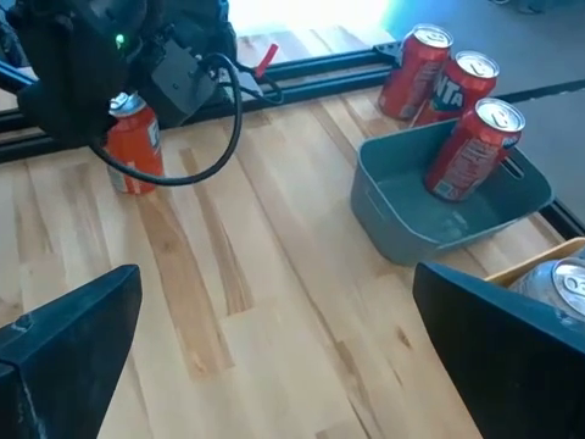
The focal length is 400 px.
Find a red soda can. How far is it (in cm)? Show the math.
Location: (480, 142)
Edge pixels: (452, 134), (495, 167)
Size in pixels = √((495 − 452)² + (167 − 134)²) = 54 px
Real size ≈ 6.0 cm
Distance from the camera = focal length × real size ÷ size in pixels = 400 × 6.0 ÷ 54 = 44.4 cm
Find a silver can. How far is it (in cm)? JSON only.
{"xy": [567, 282], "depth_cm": 31.8}
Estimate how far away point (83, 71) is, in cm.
24.6
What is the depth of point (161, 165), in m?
0.476
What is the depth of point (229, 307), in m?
0.409
